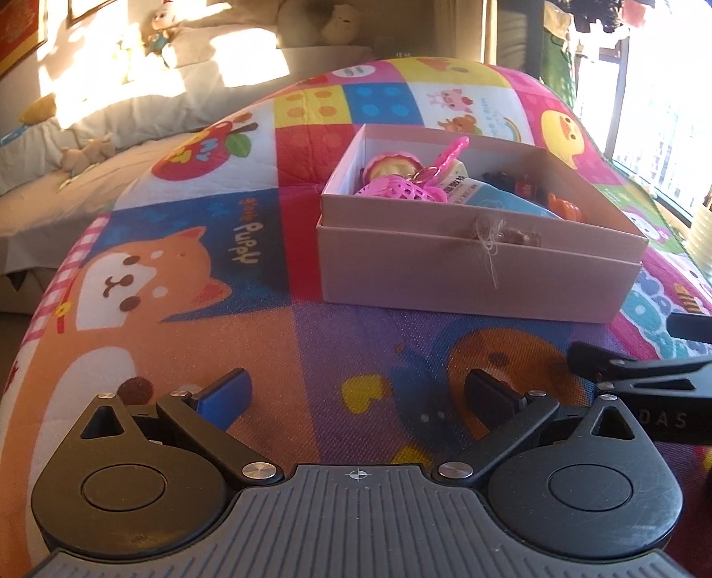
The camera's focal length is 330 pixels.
| depth reading for the colourful cartoon play mat @ (187, 276) | 22.0 cm |
| closer one (the pale pink cardboard box @ (481, 280), the spot at pixel (620, 431)) | the spot at pixel (620, 431) |
| camera-to-spot at pixel (272, 299) distance | 20.2 cm |
| the spot at pixel (219, 138) depth | 35.8 cm |
| depth to the spot at pixel (303, 93) | 41.2 cm |
| the spot at pixel (281, 103) z-depth | 39.5 cm |
